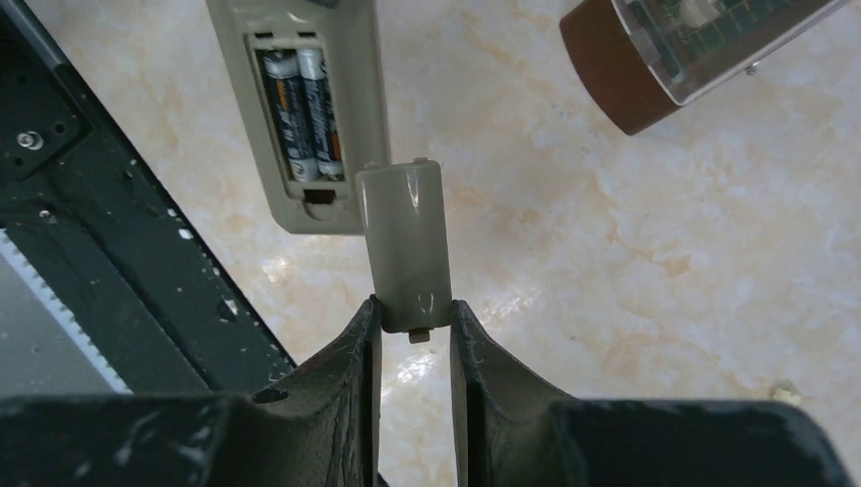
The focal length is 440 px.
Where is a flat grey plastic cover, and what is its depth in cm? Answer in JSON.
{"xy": [404, 238], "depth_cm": 13.3}
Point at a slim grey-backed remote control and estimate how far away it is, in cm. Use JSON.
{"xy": [356, 96], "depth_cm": 13.5}
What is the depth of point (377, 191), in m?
0.127
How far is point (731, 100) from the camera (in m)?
0.298
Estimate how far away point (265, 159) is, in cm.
14.9
